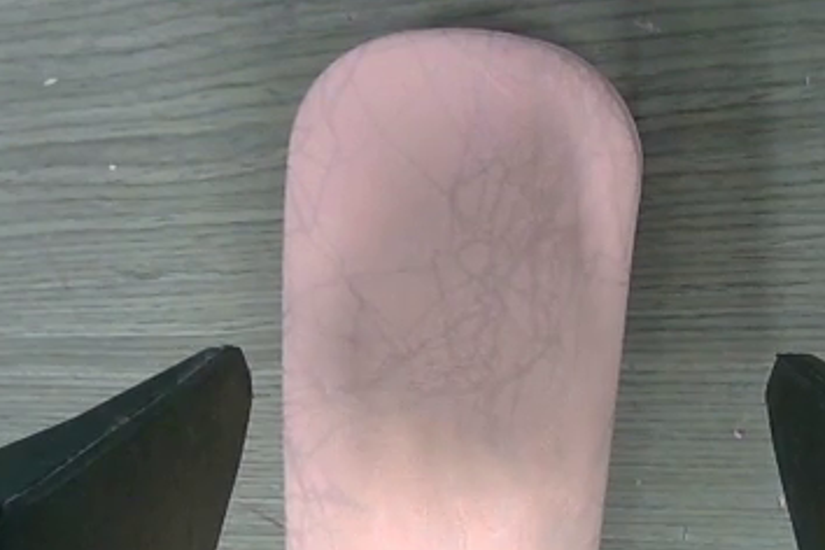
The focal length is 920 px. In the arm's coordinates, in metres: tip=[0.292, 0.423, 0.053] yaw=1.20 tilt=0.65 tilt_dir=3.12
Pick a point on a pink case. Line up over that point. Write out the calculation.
Pink case: at (462, 511)
Spot straight below the gripper: (510, 367)
Offset right in the image ≈ -0.008 m
Offset up in the image ≈ -0.027 m
Image right, in the arm's axes = (cos(yaw), sin(yaw)) = (cos(1.20), sin(1.20)) = (0.362, 0.932)
Image up, in the arm's axes = (-sin(yaw), cos(yaw)) = (-0.932, 0.362)
Move = offset right × image right + offset up × image up = -0.008 × (0.362, 0.932) + (-0.027) × (-0.932, 0.362) = (0.022, -0.017) m
Goal = tip + move = (0.292, 0.423) + (0.022, -0.017) = (0.314, 0.406) m
Distance to move = √(0.022² + (-0.017)²) = 0.028 m
Lined up to begin with (within 0.02 m)? 0.028 ≥ 0.02, so no
